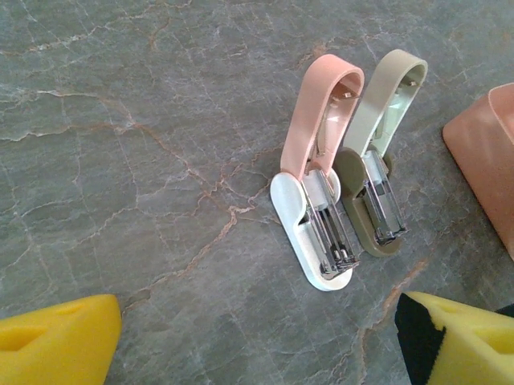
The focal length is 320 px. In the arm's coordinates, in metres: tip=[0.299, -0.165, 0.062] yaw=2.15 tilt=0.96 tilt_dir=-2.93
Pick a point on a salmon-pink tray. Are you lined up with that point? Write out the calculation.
Salmon-pink tray: at (490, 156)
Going straight down, the gripper lands at: (204, 317)
Offset right in the picture ≈ 0.205 m
Offset up in the picture ≈ 0.113 m
Picture right, in the arm's axes = (cos(yaw), sin(yaw)) = (cos(2.15), sin(2.15)) = (-0.547, 0.837)
Picture up, in the arm's axes = (-sin(yaw), cos(yaw)) = (-0.837, -0.547)
Move = offset right * picture right + offset up * picture up = 0.205 * (-0.547, 0.837) + 0.113 * (-0.837, -0.547) = (-0.207, 0.110) m
New position = tip + move = (0.299, -0.165) + (-0.207, 0.110) = (0.092, -0.055) m
Distance to move = sqrt((-0.207)^2 + 0.110^2) = 0.234 m
Lined up (within 0.02 m)? 0.234 >= 0.02, so no
